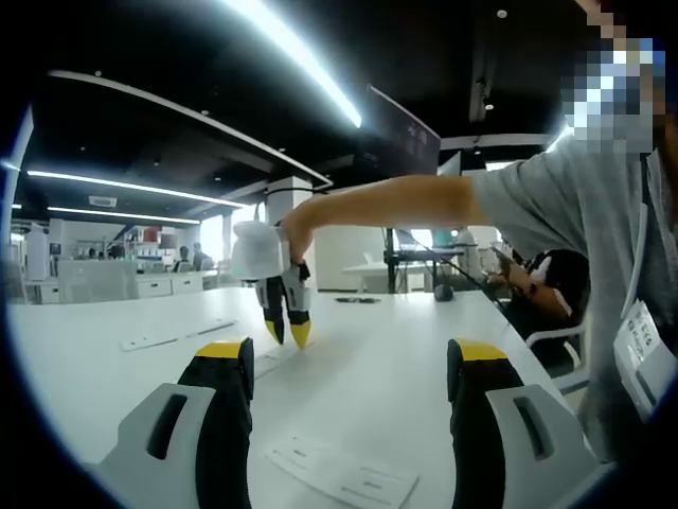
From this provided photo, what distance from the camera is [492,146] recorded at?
3.520 meters

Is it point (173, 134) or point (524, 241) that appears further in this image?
point (173, 134)

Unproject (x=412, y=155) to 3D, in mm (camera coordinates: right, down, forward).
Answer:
(327, -483, 1037)

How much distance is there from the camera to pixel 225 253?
5.238 m

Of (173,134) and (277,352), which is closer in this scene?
(277,352)

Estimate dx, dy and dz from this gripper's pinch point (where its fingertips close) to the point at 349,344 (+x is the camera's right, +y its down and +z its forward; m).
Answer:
(0.004, 0.113, 0.245)

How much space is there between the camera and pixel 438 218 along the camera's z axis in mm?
300

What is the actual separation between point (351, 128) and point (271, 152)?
4.541 ft

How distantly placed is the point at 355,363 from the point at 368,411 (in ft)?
0.377

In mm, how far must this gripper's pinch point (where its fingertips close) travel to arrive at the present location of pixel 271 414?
137

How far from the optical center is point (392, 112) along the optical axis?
0.874 m

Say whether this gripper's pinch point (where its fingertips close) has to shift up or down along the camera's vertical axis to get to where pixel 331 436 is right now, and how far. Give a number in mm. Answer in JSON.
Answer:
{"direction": "down", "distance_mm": 104}

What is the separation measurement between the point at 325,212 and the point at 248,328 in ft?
1.081

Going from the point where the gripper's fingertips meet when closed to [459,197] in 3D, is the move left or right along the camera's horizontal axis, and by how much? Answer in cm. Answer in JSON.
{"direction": "right", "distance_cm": 16.1}

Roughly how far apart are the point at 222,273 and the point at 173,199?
3.979 m

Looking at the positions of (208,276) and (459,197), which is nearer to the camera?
(459,197)

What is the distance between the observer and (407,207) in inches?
11.81

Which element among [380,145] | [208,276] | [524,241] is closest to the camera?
[524,241]

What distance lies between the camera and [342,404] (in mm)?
190

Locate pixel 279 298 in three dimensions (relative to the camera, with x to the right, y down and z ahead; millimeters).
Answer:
(-108, 75, 334)

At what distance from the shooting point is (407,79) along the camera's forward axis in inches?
86.33

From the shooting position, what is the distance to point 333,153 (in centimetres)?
401.3

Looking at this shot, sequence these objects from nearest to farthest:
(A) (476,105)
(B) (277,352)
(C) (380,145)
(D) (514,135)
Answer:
(B) (277,352) → (C) (380,145) → (A) (476,105) → (D) (514,135)

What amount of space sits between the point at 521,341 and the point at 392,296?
0.571m

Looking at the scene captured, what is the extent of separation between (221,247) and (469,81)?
20.804ft

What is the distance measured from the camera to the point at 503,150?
3.427 m

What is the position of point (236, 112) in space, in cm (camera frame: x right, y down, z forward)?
(-152.6, -187.9, 236.9)
